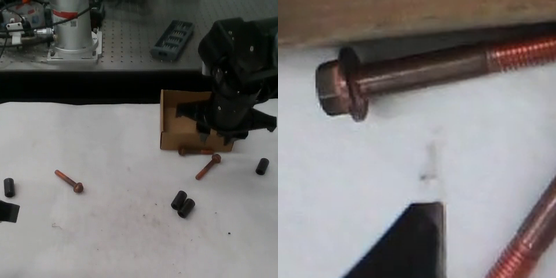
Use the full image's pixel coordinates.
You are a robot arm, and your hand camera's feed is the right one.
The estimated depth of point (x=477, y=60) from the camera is 187 mm.
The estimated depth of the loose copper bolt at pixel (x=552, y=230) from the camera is 192 mm.
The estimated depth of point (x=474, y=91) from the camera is 200 mm.
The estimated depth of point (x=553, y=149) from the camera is 196 mm.
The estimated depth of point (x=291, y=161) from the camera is 213 mm.
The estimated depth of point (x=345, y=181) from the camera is 210 mm.
